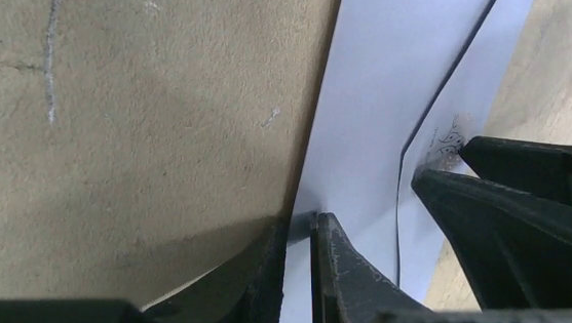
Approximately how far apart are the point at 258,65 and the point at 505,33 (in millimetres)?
119

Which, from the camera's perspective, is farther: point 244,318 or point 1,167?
point 1,167

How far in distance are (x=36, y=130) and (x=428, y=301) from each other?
0.229 meters

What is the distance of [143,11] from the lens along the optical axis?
0.317 feet

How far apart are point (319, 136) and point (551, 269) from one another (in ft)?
0.276

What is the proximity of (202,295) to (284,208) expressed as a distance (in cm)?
6.8

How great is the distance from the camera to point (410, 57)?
14.9 cm

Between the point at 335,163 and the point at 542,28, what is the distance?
12.9 centimetres

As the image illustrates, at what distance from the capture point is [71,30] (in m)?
0.091

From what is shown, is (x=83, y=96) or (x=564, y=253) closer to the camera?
(x=83, y=96)

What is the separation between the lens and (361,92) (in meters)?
0.144

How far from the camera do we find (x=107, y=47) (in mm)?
96

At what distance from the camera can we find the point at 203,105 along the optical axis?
0.378 ft

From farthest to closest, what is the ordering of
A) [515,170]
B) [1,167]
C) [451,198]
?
[515,170] → [451,198] → [1,167]

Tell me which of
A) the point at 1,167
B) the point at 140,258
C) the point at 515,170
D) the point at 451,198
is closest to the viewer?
the point at 1,167

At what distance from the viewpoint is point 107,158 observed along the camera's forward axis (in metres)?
0.107

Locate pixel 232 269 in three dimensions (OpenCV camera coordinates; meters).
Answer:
(-0.011, 0.024, 0.099)

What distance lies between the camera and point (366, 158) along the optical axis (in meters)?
0.159

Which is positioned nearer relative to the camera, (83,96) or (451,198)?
(83,96)

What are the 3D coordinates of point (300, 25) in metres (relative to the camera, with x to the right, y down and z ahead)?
(0.004, -0.038, 0.120)

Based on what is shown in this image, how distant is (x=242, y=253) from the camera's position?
0.360 feet

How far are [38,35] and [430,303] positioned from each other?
0.794 feet

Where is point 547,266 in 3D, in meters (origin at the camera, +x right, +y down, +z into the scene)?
(0.083, 0.033, 0.133)
